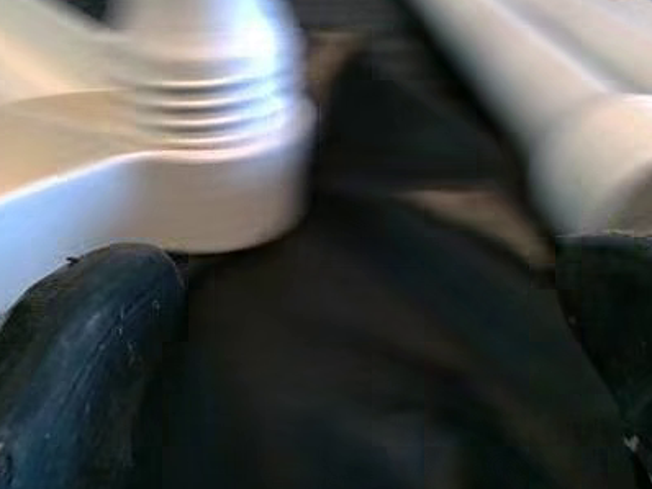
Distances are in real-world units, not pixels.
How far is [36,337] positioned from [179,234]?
7.4 cm

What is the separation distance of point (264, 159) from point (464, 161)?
2.64 inches

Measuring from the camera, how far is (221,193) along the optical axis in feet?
0.458

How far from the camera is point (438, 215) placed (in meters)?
0.161

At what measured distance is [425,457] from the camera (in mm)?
112

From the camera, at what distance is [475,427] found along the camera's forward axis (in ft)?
0.381

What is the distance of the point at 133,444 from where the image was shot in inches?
3.15

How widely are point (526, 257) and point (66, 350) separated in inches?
4.25

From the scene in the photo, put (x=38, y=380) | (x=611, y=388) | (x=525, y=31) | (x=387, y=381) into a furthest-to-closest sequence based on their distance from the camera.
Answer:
(x=525, y=31), (x=387, y=381), (x=611, y=388), (x=38, y=380)

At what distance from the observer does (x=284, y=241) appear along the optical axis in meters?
0.157

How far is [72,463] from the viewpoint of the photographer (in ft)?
0.214

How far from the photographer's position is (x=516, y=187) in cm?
17.5

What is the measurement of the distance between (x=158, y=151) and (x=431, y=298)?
63mm

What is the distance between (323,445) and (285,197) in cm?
6.1

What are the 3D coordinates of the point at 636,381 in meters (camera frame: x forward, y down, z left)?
(0.081, 0.017, -0.038)

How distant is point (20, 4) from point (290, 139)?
0.500 ft

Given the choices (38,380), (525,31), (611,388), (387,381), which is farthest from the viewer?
(525,31)

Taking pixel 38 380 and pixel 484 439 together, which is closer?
pixel 38 380

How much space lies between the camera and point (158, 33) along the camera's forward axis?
0.123m

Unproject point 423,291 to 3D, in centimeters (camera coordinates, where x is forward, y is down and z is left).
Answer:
(13.9, 1.0, -2.0)

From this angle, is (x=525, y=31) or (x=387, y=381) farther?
(x=525, y=31)

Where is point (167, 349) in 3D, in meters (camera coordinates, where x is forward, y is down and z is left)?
(0.091, 0.014, 0.022)

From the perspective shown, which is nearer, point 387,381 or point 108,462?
point 108,462
